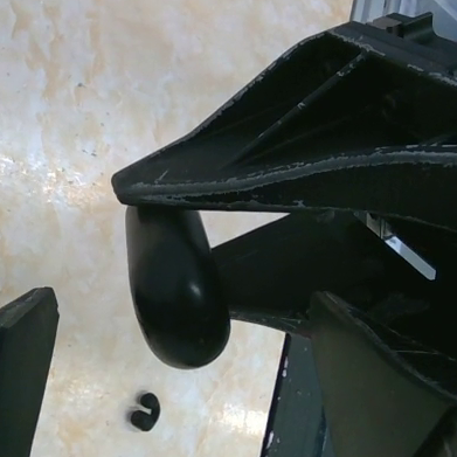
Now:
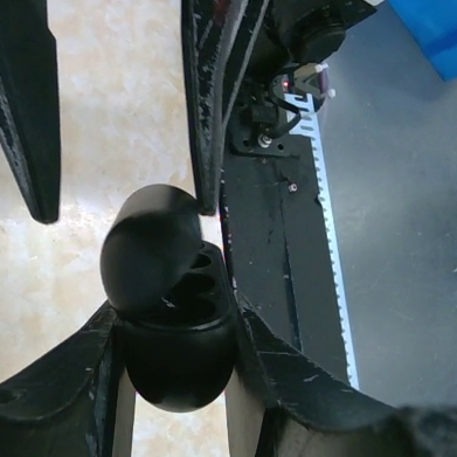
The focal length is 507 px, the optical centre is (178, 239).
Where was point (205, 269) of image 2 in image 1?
moved
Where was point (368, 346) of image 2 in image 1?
out of view
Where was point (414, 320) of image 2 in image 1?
hidden
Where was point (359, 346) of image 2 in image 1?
out of view
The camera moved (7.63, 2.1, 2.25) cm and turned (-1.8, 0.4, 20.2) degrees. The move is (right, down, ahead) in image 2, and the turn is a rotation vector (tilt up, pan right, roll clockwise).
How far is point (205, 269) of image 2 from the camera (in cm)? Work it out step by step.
Same point in image 1: it moved, so can't triangulate
Estimated depth ≈ 12.3 cm
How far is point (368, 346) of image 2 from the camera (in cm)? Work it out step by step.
Same point in image 1: out of view, so can't triangulate
Estimated depth ≈ 49.4 cm
